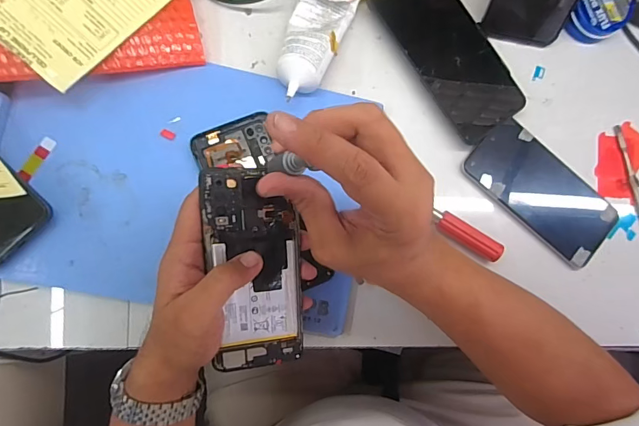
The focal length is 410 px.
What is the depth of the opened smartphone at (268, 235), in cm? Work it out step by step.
Opposite edges: (245, 168), (262, 366)
Actual size across the line of sight ≈ 15.5 cm
Size in pixels = √((262 - 245)² + (366 - 168)²) = 199 px
Depth = focal length × actual size / size in pixels = 410 × 15.5 / 199 = 31.9 cm
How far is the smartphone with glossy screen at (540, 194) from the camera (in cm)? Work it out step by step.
Opposite edges: (479, 141), (600, 246)
Actual size across the line of sight ≈ 15.9 cm
Size in pixels = √((600 - 479)² + (246 - 141)²) = 160 px
Depth = focal length × actual size / size in pixels = 410 × 15.9 / 160 = 40.7 cm
